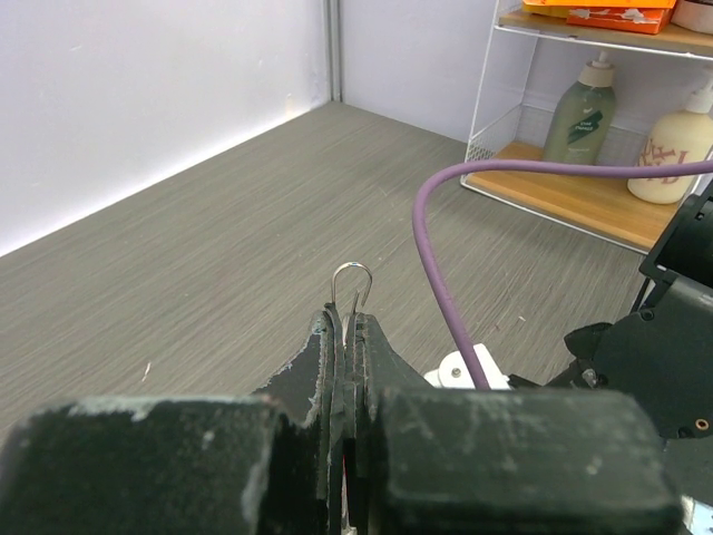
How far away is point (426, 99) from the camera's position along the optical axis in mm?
869

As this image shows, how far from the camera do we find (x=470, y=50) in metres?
0.766

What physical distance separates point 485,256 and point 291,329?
0.276 meters

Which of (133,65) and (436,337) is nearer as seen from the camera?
(436,337)

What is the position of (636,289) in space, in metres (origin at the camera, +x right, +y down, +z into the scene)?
(0.347, 0.024, 0.539)

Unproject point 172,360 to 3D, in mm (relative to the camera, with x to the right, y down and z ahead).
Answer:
(-199, 97, 466)

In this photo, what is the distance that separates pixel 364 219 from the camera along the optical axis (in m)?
0.654

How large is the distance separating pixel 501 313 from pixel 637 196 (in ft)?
1.140

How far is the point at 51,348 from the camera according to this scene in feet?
1.576

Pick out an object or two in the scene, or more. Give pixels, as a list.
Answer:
- keyring (352, 265)

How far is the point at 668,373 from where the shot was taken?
18.2 centimetres

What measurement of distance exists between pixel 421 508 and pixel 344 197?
2.227 ft

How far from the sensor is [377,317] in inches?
20.05

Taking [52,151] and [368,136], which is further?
[368,136]

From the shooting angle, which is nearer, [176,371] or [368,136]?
[176,371]

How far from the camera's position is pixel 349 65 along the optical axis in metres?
0.948

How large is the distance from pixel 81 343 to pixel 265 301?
207 millimetres

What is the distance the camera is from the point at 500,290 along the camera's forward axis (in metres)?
0.541
